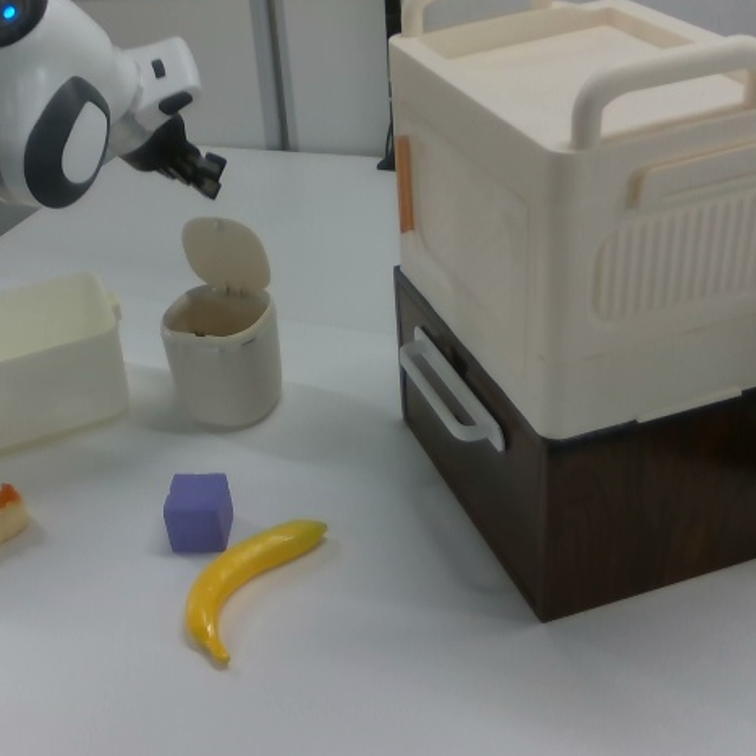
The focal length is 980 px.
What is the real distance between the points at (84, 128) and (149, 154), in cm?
14.3
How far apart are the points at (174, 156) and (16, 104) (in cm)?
21.3
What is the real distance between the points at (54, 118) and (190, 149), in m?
0.215
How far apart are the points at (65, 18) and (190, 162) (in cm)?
22.8
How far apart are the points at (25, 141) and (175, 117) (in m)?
0.210
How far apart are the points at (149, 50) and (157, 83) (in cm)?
4.0
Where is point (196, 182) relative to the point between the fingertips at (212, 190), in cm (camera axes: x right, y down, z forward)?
-1.5, 0.1, -5.5
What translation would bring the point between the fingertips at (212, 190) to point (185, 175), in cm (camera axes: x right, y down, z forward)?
-2.6, -0.1, -7.8
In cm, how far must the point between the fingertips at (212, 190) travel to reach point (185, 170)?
8.8
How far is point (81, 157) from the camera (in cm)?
84.9
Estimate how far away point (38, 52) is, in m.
0.810
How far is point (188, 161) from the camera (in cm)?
101.2
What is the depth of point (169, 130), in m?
0.976
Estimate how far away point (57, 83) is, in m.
0.829
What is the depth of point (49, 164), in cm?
82.7
